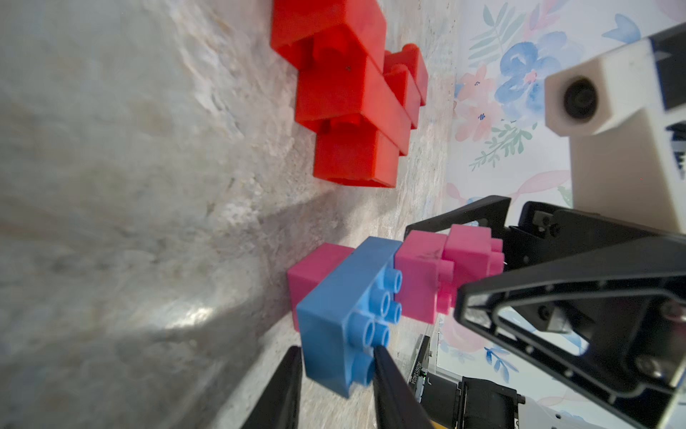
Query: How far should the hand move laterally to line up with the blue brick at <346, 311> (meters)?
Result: 0.003 m right
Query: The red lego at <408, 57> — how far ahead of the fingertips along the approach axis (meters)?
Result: 0.097 m
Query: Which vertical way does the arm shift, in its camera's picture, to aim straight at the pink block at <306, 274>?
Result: Up
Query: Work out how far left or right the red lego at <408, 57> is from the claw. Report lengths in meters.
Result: 0.040 m right
